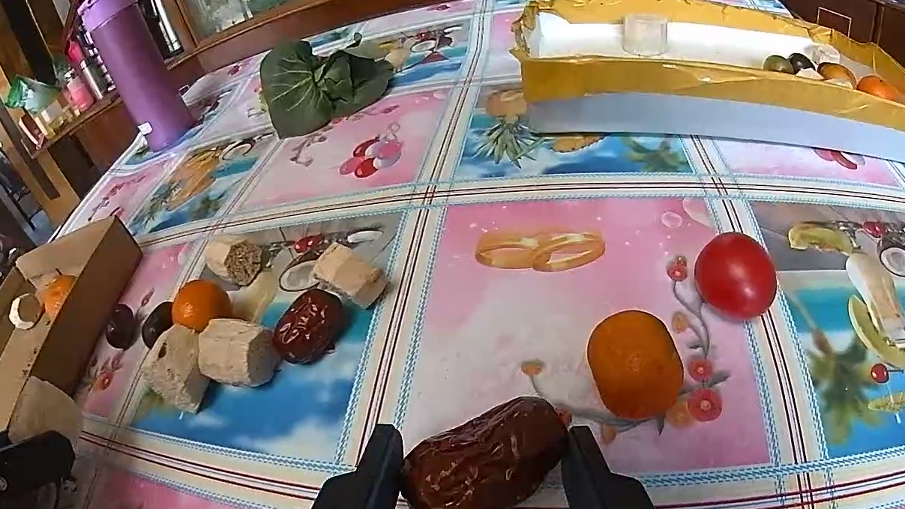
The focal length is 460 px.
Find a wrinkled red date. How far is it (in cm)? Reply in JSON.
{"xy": [485, 474], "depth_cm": 10.1}
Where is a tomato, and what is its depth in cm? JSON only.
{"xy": [734, 273], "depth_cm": 14.1}
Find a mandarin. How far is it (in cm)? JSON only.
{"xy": [636, 364], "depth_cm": 12.5}
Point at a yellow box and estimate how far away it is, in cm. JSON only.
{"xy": [732, 98], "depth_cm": 19.7}
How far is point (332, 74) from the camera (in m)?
0.313
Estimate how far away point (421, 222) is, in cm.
21.7
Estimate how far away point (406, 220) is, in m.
0.220
